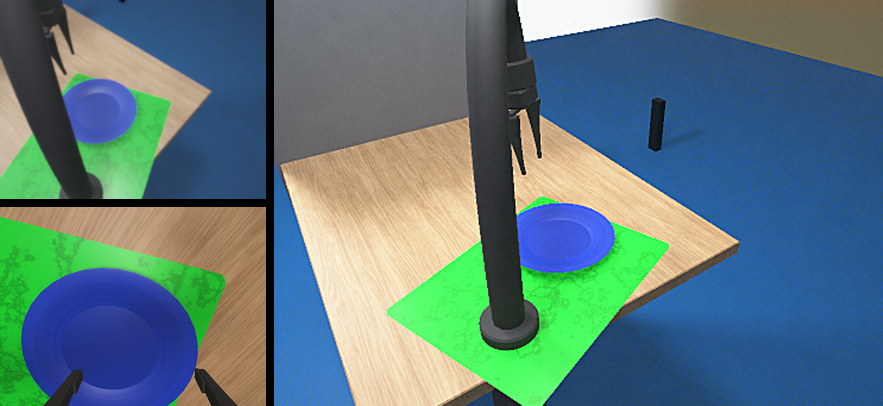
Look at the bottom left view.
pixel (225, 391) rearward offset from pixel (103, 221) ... 2.7 inches
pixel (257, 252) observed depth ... 8.9 inches
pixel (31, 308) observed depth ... 9.6 inches
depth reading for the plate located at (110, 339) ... 10.4 inches
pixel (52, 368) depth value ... 10.9 inches
